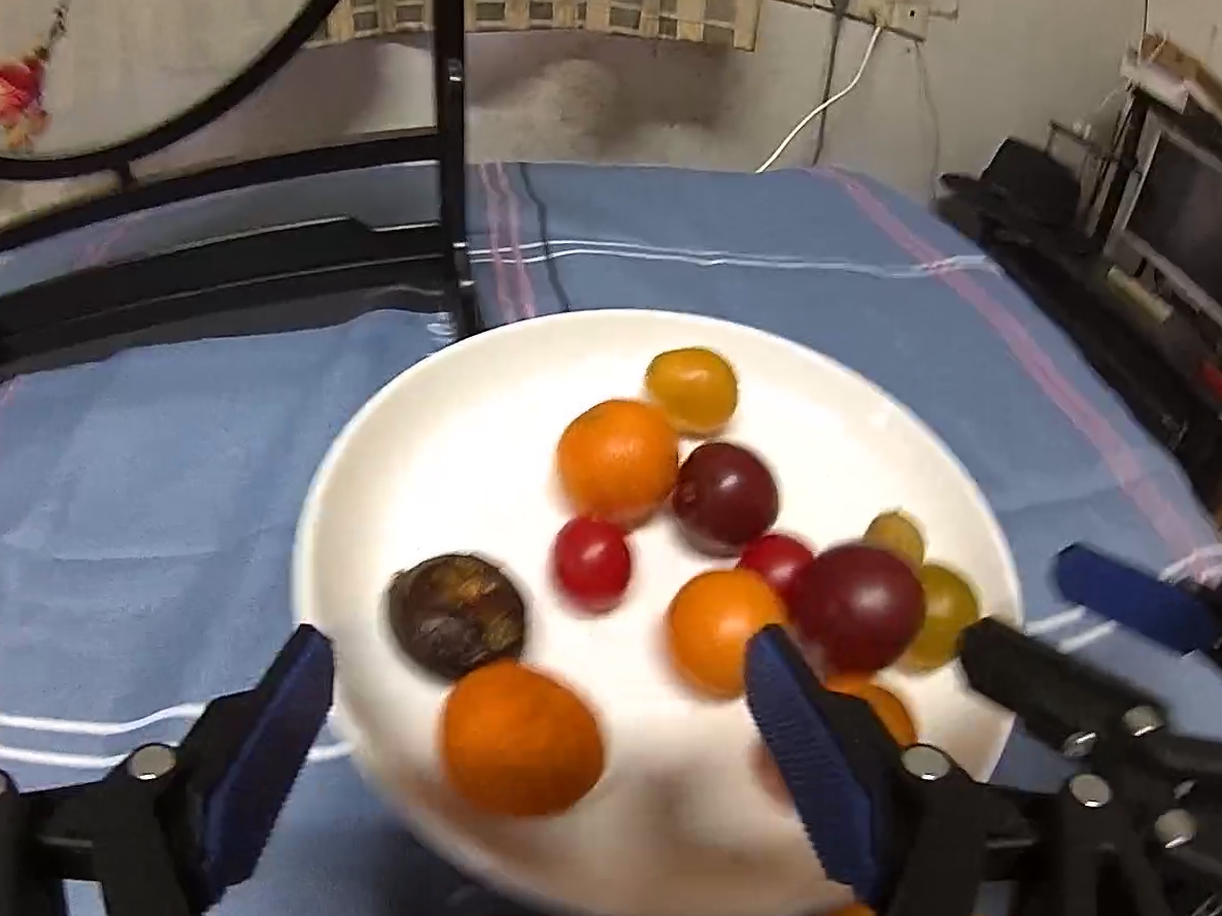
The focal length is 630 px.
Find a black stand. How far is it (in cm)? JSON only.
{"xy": [136, 289], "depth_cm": 28.7}
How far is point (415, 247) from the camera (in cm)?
31.1
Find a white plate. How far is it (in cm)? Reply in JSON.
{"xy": [466, 433], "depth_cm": 25.8}
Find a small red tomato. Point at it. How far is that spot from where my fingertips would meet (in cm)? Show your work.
Where the fingertips would meet: pixel (536, 635), depth ≈ 13.1 cm
Small red tomato: pixel (595, 562), depth ≈ 19.6 cm
Ahead = object depth - fingertip depth = 19.6 - 13.1 = 6.5 cm
Right of the fingertips ≈ 1.8 cm
Down from the fingertips ≈ -0.6 cm
Straight-line distance = √(ahead² + right² + down²) = √(6.5² + 1.8² + (-0.6)²) = 6.8 cm
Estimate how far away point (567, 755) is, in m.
0.143
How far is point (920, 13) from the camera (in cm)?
76.5
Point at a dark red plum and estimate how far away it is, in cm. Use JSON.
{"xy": [857, 608], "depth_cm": 16.0}
